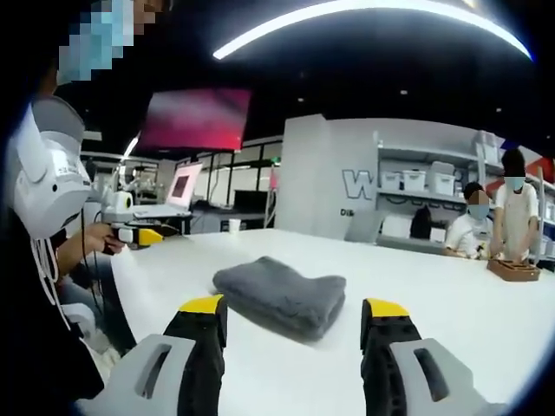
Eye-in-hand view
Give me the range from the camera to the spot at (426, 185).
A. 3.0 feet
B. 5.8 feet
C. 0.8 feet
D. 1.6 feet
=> B. 5.8 feet
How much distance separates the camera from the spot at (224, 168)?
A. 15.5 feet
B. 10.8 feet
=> A. 15.5 feet
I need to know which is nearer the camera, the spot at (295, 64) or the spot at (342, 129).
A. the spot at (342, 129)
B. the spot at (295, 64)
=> B. the spot at (295, 64)
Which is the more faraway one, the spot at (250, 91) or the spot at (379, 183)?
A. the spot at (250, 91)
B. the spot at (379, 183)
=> B. the spot at (379, 183)
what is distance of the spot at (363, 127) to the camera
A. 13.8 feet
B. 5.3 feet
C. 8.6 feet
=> C. 8.6 feet
